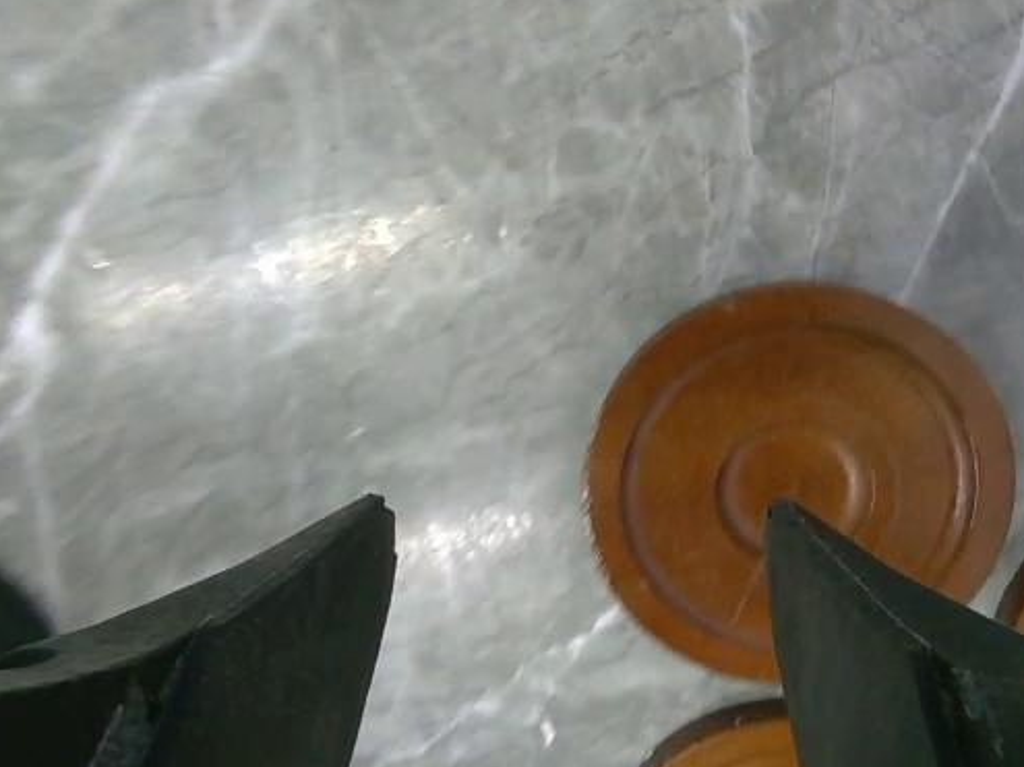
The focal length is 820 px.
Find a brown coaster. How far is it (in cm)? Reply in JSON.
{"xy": [822, 397], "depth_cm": 20.6}
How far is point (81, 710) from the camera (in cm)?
6.3
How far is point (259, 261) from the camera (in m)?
0.215
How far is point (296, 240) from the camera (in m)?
0.212
